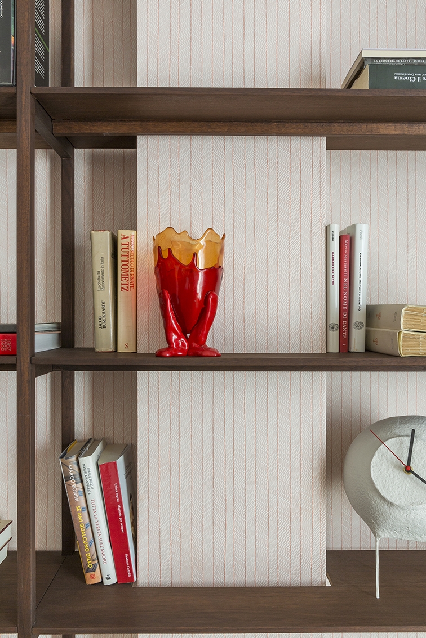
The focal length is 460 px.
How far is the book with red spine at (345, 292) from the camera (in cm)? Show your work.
Endpoints: (344, 234), (344, 352)
Real size: about 25.9 cm
Size in pixels = 352 - 234 = 118 px
Depth = focal length * real size / size in pixels = 460 * 25.9 / 118 = 101.0 cm
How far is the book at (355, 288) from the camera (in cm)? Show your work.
Endpoints: (353, 224), (353, 352)
Real size: about 27.6 cm
Size in pixels = 352 - 224 = 128 px
Depth = focal length * real size / size in pixels = 460 * 27.6 / 128 = 99.2 cm
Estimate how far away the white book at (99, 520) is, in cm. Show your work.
Endpoints: (93, 439), (104, 584)
Real size: about 31.2 cm
Size in pixels = sqrt((104 - 93)^2 + (584 - 439)^2) = 145 px
Depth = focal length * real size / size in pixels = 460 * 31.2 / 145 = 99.0 cm
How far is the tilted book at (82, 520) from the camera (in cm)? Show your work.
Endpoints: (76, 440), (86, 583)
Real size: about 30.3 cm
Size in pixels = sqrt((86 - 76)^2 + (583 - 440)^2) = 143 px
Depth = focal length * real size / size in pixels = 460 * 30.3 / 143 = 97.5 cm
